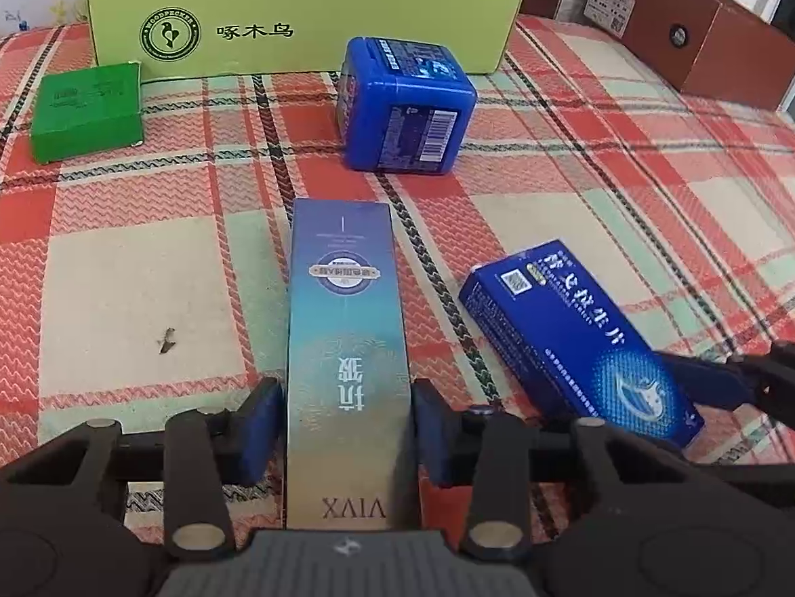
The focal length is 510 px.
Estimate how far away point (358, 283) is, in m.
0.17
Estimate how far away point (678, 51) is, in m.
0.39
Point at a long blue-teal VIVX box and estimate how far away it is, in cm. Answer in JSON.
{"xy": [345, 322], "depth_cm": 15.6}
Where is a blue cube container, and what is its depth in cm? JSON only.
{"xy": [404, 106], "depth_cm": 22.1}
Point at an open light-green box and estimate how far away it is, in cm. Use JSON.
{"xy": [299, 10], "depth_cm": 26.7}
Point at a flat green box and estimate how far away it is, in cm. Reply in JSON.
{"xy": [88, 109], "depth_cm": 22.5}
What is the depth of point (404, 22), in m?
0.29
